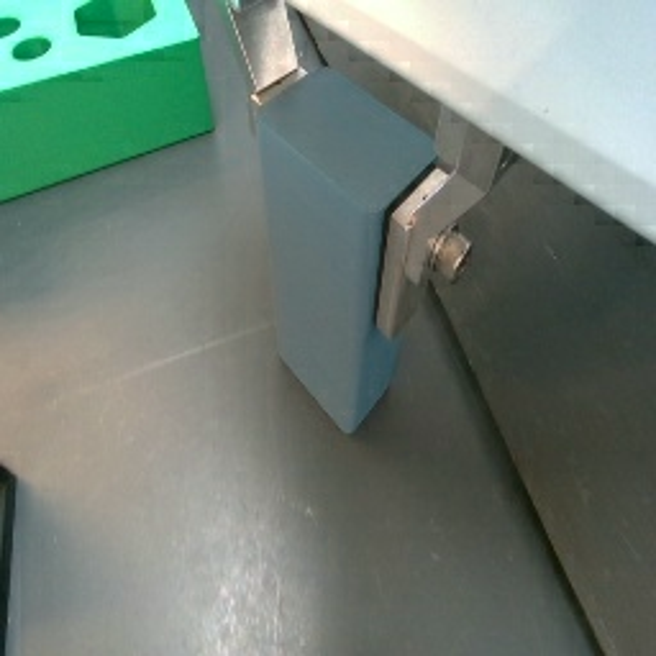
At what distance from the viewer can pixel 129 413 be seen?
0.614 ft

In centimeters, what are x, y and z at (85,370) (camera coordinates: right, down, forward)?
(-11.6, 1.6, 19.7)

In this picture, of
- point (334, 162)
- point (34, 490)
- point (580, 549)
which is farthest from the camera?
point (34, 490)

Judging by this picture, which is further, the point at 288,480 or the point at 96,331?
the point at 96,331

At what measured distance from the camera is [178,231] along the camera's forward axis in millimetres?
239

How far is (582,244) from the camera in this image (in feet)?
0.54

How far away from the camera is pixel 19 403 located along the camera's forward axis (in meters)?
0.19

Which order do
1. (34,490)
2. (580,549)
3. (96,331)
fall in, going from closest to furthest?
(580,549)
(34,490)
(96,331)

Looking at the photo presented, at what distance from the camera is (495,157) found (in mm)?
90

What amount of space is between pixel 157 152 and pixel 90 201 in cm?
5.0

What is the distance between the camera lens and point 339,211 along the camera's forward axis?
0.11 m

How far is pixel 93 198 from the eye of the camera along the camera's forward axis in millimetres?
251

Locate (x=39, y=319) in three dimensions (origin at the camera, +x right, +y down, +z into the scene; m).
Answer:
(-0.149, -0.004, 0.210)

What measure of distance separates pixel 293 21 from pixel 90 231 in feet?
0.75

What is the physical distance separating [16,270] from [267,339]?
0.490 feet

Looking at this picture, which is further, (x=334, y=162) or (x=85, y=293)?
(x=85, y=293)

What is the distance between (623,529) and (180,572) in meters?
0.17

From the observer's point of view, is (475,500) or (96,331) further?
(96,331)

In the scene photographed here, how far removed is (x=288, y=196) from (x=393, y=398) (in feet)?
0.32

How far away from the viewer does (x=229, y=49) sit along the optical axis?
33.2 centimetres

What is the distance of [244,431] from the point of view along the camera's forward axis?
7.24 inches

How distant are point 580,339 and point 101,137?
27.6 cm

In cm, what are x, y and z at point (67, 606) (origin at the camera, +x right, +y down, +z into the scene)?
(-9.7, 8.0, 15.1)
